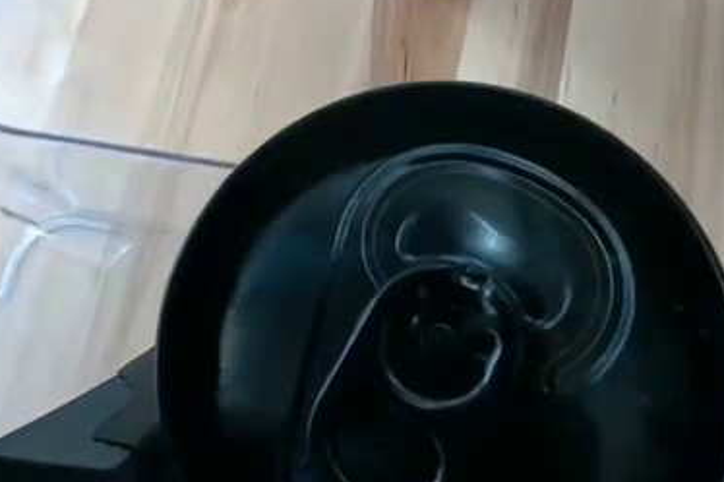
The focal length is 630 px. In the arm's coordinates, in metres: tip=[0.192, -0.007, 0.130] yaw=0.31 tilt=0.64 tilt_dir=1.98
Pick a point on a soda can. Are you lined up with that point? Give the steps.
Soda can: at (446, 320)
Where the gripper would land if lowered vertically: (435, 327)
Gap right in the image ≈ 0.001 m
Gap up in the image ≈ -0.004 m
Image right, in the arm's axes = (cos(yaw), sin(yaw)) = (cos(0.31), sin(0.31)) = (0.952, 0.305)
Image up, in the arm's axes = (-sin(yaw), cos(yaw)) = (-0.305, 0.952)
Move = gap right × image right + gap up × image up = 0.001 × (0.952, 0.305) + (-0.004) × (-0.305, 0.952) = (0.002, -0.004) m
Target = tip + move = (0.192, -0.007) + (0.002, -0.004) = (0.194, -0.011) m
Length of the move = √(0.002² + (-0.004)²) = 0.004 m
Lined up (within 0.02 m)? 0.004 < 0.02, so yes
